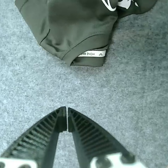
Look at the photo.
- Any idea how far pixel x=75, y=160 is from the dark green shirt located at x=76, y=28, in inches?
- 9.4 inches
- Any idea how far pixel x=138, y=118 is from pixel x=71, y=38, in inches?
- 6.8 inches
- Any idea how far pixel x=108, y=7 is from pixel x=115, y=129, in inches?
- 7.5 inches
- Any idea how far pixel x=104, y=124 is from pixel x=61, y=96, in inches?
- 3.7 inches
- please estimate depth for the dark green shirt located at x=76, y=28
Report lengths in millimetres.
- 253 millimetres
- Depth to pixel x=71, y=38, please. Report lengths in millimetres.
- 260 millimetres
